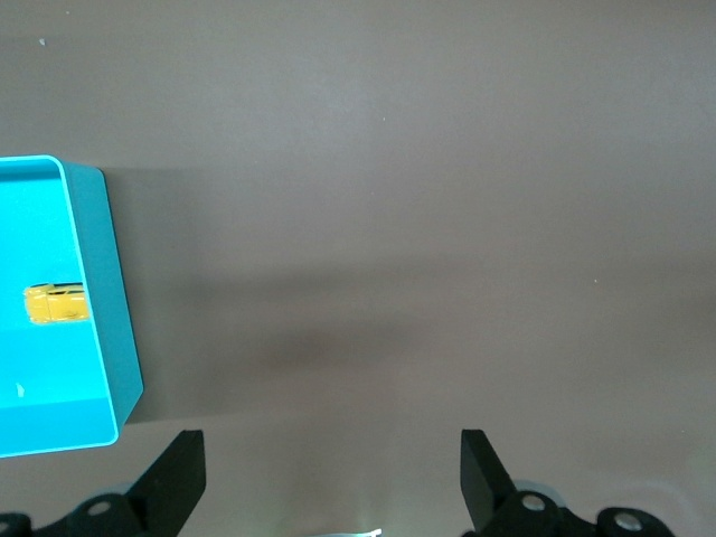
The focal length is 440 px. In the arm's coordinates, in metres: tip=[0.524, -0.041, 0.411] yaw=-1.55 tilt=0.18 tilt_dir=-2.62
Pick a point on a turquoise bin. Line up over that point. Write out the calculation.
Turquoise bin: at (106, 291)
Spot straight below the gripper: (325, 243)
Error right in the image ≈ -0.252 m
Error up in the image ≈ -0.036 m
Image right, in the arm's axes = (cos(yaw), sin(yaw)) = (cos(-1.55), sin(-1.55)) = (0.021, -1.000)
Image up, in the arm's axes = (-sin(yaw), cos(yaw)) = (1.000, 0.021)
Move = error right × image right + error up × image up = -0.252 × (0.021, -1.000) + (-0.036) × (1.000, 0.021) = (-0.041, 0.251) m
Goal = tip + move = (0.524, -0.041) + (-0.041, 0.251) = (0.483, 0.210) m
Distance to move = √((-0.041)² + 0.251²) = 0.254 m
Lined up before the move (within 0.02 m)? 0.254 ≥ 0.02, so no
